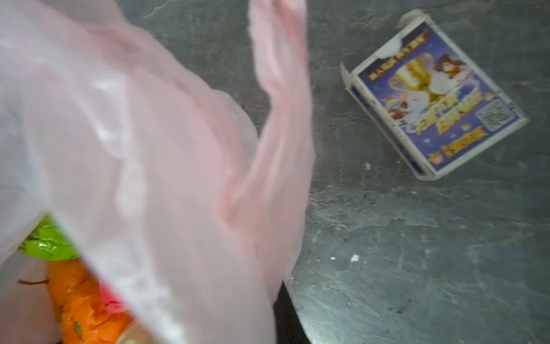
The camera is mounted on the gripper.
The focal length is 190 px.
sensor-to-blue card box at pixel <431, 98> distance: 0.129m
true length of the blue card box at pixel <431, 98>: 0.091m
